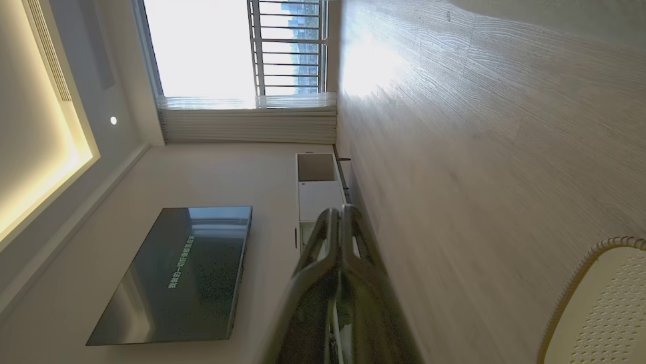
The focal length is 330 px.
Prompt: how far the basket near x=611, y=324 from the white cabinet near x=317, y=190
Answer in a sentence.
Response: That's roughly 1.94 metres.

Prompt: So is the basket near x=611, y=324 further from the camera than 0.24 metres, would you say? Return a boolean.
Response: true

Prompt: Distance from camera to the wall television near x=178, y=273: does it exceed 0.98 metres? Return a boolean.
Response: true

Prompt: Distance of the white cabinet near x=317, y=190 from the lens? Tell me briefly.
Response: Somewhere near 2.29 metres.

Prompt: Depth estimate for pixel x=153, y=318, please. Tell me briefly.
Response: Approximately 1.83 metres.

Prompt: What is the depth value of pixel x=286, y=137? Tell me briefly.
Response: 3.79 metres.

